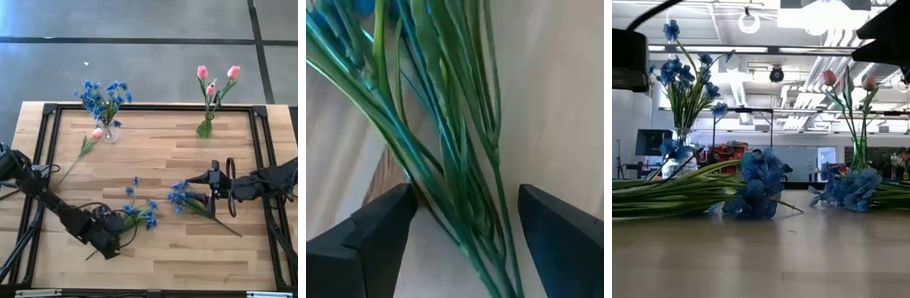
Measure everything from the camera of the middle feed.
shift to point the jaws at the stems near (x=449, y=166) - 8 mm to the left; 17 mm up
